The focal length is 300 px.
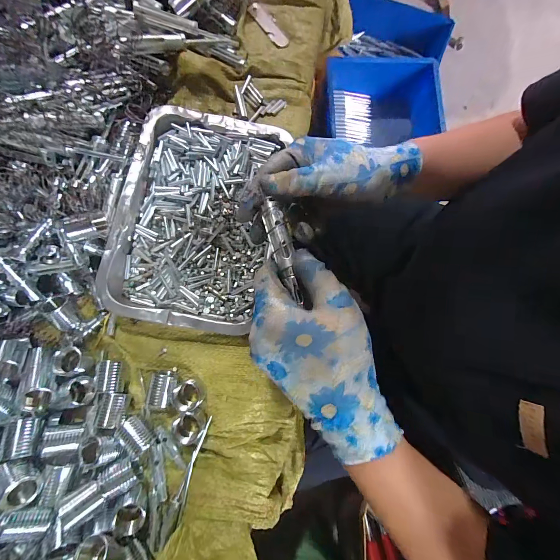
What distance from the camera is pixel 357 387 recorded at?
0.645ft

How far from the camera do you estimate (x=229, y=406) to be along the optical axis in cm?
31.9

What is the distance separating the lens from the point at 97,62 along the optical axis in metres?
0.361

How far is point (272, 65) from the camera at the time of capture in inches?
15.96

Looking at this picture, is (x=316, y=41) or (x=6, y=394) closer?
(x=6, y=394)

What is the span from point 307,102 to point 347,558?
101.5 cm

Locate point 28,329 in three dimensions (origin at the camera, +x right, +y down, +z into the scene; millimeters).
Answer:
(-277, 55, 331)

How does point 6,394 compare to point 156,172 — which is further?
point 156,172

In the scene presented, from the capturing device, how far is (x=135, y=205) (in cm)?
34.4

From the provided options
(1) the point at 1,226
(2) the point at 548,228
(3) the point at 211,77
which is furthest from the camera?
(3) the point at 211,77

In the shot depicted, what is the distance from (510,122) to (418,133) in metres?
0.725

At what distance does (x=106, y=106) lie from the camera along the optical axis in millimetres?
351

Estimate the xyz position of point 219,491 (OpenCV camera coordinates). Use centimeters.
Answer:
(-5.9, 20.6, 29.3)

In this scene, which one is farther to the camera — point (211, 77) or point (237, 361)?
point (211, 77)

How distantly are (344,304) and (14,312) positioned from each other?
0.355 metres

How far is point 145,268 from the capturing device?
342mm

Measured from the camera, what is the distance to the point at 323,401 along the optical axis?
0.199 meters

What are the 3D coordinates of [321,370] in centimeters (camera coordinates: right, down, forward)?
(2.7, 5.9, 19.5)

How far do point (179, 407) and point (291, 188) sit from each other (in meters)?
0.237

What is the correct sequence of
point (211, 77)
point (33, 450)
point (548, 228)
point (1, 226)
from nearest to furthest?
point (548, 228)
point (33, 450)
point (1, 226)
point (211, 77)

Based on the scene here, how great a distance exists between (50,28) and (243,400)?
0.477 metres

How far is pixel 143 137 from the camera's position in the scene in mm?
350

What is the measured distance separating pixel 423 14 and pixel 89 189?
131.5 centimetres
